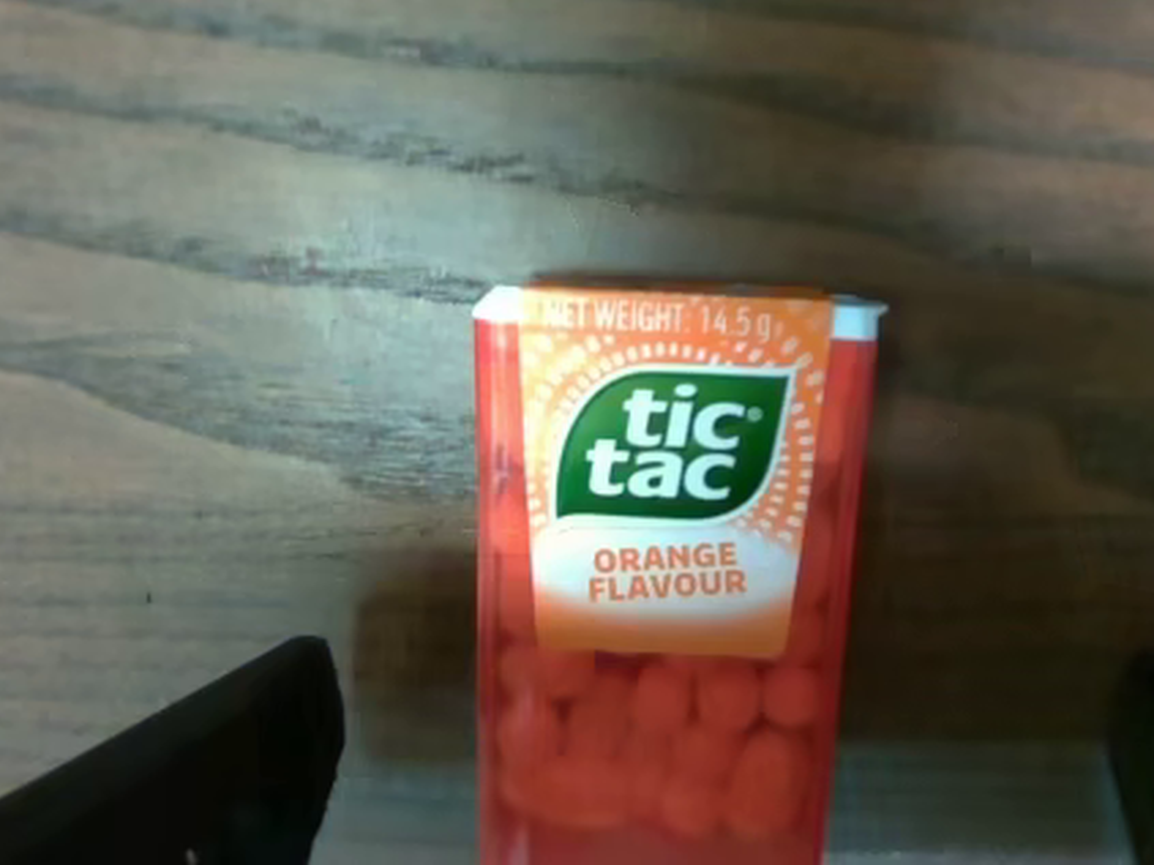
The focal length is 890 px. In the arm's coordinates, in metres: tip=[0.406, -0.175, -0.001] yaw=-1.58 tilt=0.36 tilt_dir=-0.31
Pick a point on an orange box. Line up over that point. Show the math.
Orange box: at (675, 399)
Where the gripper would land: (708, 703)
Error right in the image ≈ -0.003 m
Error up in the image ≈ 0.035 m
Image right, in the arm's axes = (cos(yaw), sin(yaw)) = (cos(-1.58), sin(-1.58)) = (-0.009, -1.000)
Image up, in the arm's axes = (-sin(yaw), cos(yaw)) = (1.000, -0.009)
Move = error right · image right + error up · image up = -0.003 · (-0.009, -1.000) + 0.035 · (1.000, -0.009) = (0.035, 0.003) m
Target = tip + move = (0.406, -0.175) + (0.035, 0.003) = (0.441, -0.172) m
Distance to move = √(0.035² + 0.003²) = 0.035 m
Lined up already (within 0.02 m)? 0.035 ≥ 0.02, so no
